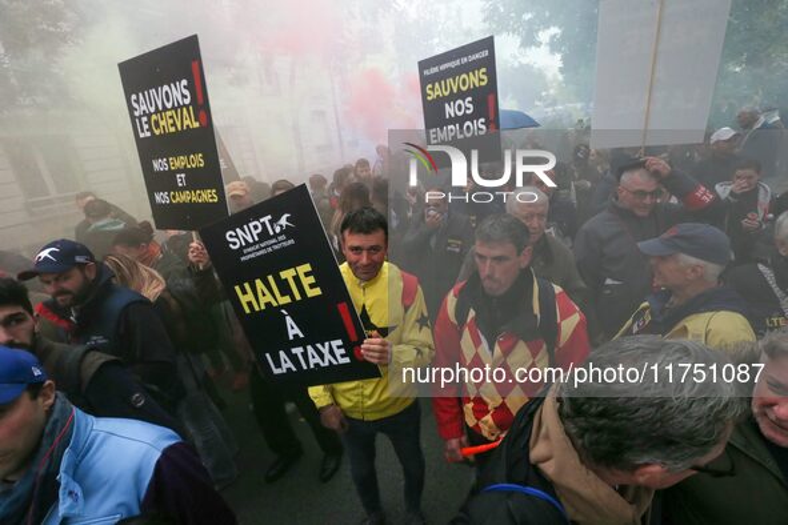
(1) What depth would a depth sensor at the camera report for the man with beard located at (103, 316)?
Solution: 2.30 m
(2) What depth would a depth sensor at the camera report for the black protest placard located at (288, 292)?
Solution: 1.81 m
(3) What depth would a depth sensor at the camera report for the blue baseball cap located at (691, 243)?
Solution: 1.23 m
